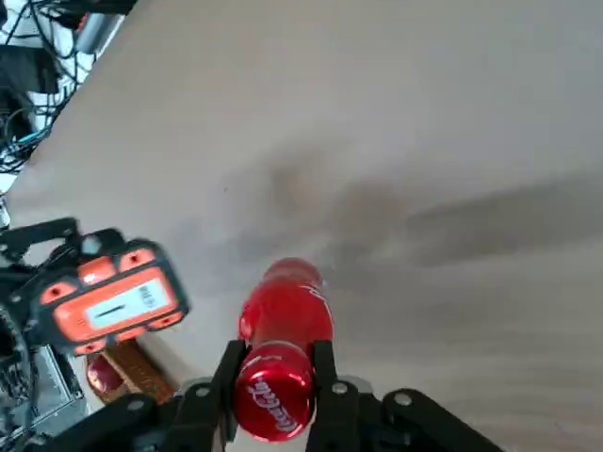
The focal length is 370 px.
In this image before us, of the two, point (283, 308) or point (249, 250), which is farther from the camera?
point (249, 250)

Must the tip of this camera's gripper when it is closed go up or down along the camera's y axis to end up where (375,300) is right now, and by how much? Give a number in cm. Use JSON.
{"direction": "down", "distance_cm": 2.8}

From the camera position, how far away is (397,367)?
0.417 meters

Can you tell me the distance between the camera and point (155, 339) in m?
0.733

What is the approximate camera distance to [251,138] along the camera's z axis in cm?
45.1

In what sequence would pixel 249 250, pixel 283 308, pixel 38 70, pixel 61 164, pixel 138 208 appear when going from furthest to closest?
pixel 61 164
pixel 38 70
pixel 138 208
pixel 249 250
pixel 283 308

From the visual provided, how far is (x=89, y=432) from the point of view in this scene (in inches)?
3.57

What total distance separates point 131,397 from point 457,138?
31.0cm

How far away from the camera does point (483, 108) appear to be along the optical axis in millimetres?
301

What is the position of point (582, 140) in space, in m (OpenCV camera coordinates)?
(0.209, -0.065, 0.270)

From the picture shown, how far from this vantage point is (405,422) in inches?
3.68

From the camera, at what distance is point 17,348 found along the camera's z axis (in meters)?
0.283

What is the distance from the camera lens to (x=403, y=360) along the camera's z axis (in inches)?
16.10

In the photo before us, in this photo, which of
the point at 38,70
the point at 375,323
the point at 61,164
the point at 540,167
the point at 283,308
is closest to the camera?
the point at 283,308

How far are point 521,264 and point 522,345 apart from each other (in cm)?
7.9

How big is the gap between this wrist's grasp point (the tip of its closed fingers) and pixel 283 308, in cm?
2.2

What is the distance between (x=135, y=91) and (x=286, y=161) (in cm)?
30.3

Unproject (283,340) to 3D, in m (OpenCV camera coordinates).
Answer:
(-0.008, 0.045, 0.146)

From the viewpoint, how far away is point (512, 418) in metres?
0.355

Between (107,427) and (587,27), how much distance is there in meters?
0.352

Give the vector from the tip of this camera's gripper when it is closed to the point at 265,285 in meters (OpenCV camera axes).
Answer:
(-0.011, -0.024, 0.035)

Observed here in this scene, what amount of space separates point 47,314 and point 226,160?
0.290 m

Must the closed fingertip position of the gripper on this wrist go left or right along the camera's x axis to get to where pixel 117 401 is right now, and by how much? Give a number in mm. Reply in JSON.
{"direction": "left", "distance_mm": 44}

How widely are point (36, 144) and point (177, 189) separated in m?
0.480

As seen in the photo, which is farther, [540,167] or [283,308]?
[540,167]

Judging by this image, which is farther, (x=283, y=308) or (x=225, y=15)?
(x=225, y=15)

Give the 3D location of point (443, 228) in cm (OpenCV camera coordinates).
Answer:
(13.3, 0.1, 34.5)
